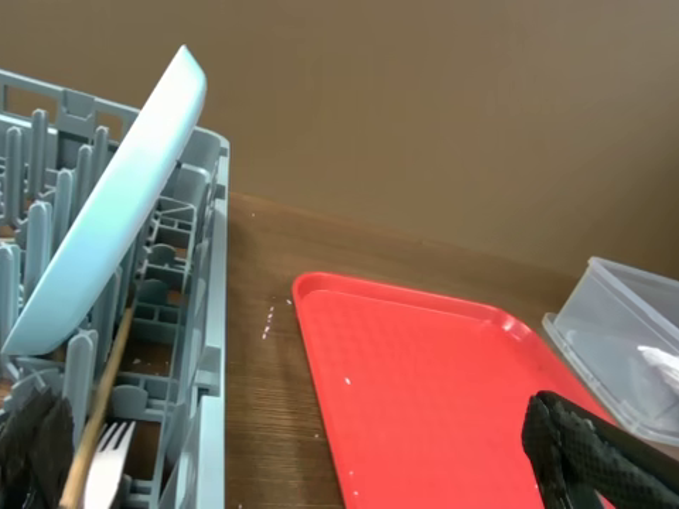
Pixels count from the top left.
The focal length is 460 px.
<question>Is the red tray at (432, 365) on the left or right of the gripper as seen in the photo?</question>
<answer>right</answer>
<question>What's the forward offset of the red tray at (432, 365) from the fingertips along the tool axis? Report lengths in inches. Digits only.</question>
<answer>10.4</answer>
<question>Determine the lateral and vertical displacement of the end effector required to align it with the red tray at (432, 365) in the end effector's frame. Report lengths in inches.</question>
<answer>4.8 to the right, 8.1 down</answer>
